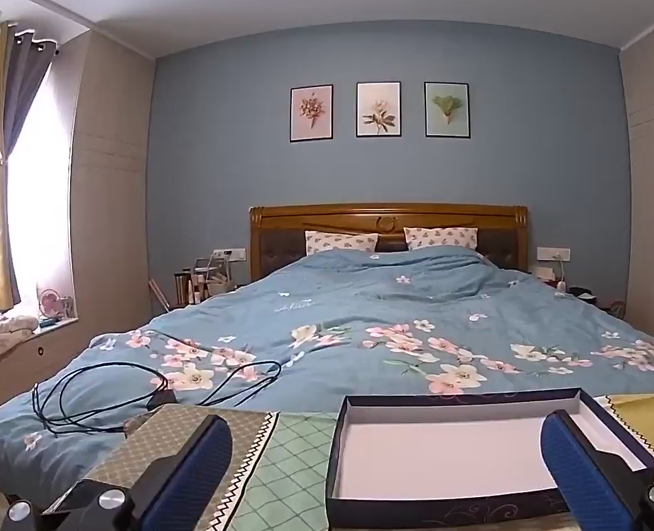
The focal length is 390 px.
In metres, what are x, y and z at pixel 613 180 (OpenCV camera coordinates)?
(1.969, -0.672, 2.122)

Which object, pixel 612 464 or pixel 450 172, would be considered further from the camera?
pixel 450 172

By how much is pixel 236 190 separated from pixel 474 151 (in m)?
1.627

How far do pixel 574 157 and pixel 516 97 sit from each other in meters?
0.576

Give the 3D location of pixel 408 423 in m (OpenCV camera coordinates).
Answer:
(0.090, 0.180, 0.406)

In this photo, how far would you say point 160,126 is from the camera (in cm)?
272.6

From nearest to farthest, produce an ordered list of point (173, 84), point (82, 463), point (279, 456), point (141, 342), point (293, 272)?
1. point (279, 456)
2. point (82, 463)
3. point (141, 342)
4. point (293, 272)
5. point (173, 84)

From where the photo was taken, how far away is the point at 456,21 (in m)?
2.245

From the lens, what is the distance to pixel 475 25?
7.301ft

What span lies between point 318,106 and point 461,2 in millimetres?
1203

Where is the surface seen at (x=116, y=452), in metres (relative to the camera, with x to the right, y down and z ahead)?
(-0.240, 0.193, 0.342)

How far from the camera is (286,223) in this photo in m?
2.501

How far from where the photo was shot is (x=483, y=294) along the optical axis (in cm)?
162.3

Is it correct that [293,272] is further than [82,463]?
Yes

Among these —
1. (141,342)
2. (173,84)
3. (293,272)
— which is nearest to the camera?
(141,342)

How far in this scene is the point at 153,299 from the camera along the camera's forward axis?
111.59 inches

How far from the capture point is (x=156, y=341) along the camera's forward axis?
1.035 m

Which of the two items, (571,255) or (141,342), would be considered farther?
(571,255)

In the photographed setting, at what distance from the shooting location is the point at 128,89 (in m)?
2.411

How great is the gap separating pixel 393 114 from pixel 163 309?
2.176 m

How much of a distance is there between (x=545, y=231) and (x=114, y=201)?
9.726 ft

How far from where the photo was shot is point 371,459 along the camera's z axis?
1.122 ft

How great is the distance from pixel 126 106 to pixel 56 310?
1.506 meters
